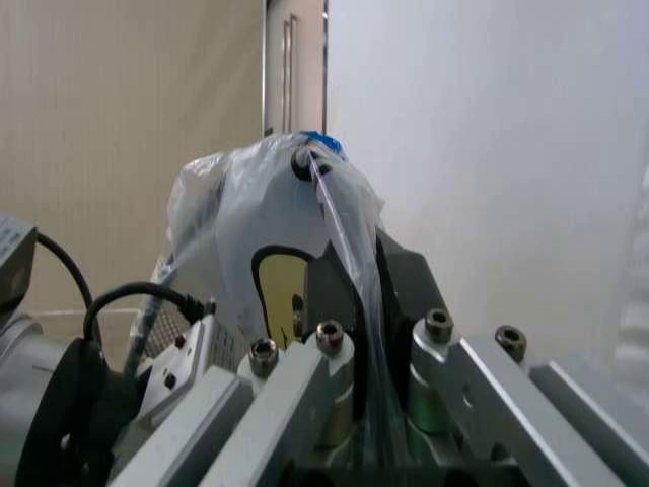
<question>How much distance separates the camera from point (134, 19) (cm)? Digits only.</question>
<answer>158.4</answer>
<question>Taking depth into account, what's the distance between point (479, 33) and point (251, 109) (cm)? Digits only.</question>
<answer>156.8</answer>
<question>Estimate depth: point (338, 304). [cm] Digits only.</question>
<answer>10.2</answer>
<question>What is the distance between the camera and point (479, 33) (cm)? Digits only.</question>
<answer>50.2</answer>
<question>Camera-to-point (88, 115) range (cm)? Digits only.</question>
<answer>155.5</answer>
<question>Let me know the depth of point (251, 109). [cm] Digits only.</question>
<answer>188.7</answer>
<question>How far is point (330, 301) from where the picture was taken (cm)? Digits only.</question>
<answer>10.3</answer>
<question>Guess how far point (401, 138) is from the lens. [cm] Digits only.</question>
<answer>64.2</answer>
